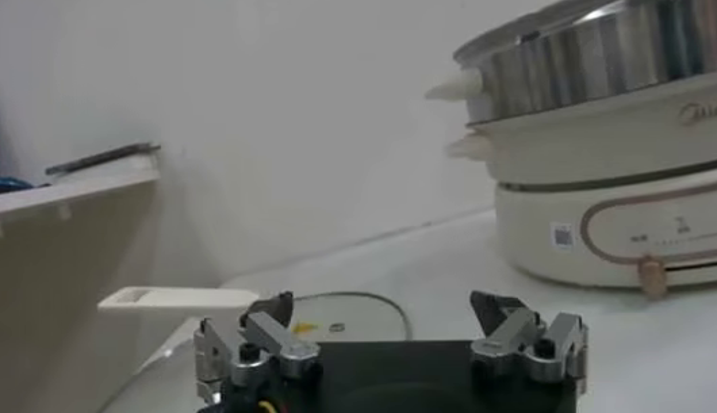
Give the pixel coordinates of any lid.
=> 330,309
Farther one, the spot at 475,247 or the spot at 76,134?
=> The spot at 76,134.
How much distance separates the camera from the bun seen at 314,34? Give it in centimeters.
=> Not in this picture.
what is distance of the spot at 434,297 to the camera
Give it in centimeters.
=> Around 46.0 cm.
